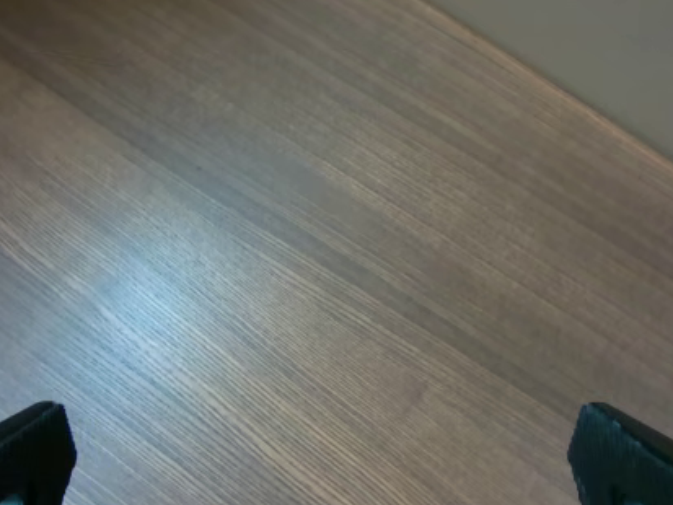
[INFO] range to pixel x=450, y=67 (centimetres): 44.8
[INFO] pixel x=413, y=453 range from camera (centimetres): 33.4
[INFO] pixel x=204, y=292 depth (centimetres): 35.3
